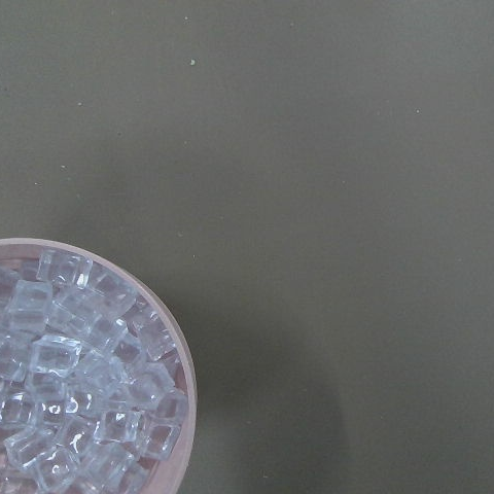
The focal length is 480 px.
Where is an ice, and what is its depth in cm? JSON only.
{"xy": [56, 354], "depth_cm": 30.3}
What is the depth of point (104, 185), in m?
0.37
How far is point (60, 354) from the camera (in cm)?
30.3
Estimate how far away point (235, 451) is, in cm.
36.8
